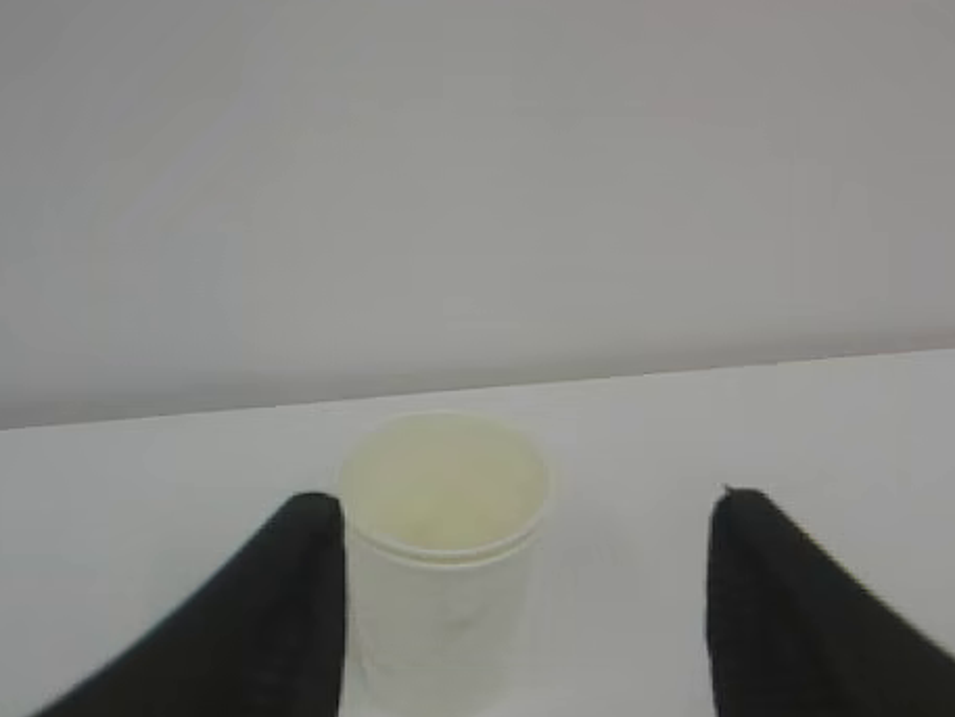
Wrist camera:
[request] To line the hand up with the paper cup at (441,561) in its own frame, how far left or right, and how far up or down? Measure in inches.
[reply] left 0.9 inches and down 4.4 inches
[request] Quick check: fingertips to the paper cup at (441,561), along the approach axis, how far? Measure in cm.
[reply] roughly 15.7 centimetres
